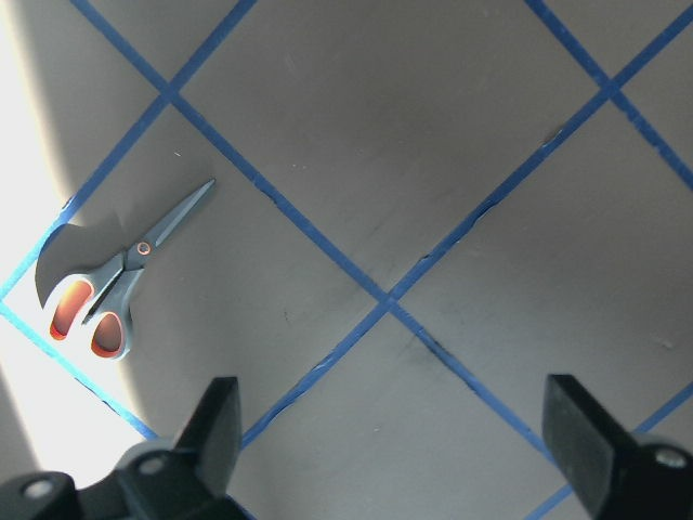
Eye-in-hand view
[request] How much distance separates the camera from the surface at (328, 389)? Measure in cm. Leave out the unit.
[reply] 44.0
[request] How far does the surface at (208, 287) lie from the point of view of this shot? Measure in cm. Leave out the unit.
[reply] 42.4
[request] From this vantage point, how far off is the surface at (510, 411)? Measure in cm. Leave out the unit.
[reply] 43.8
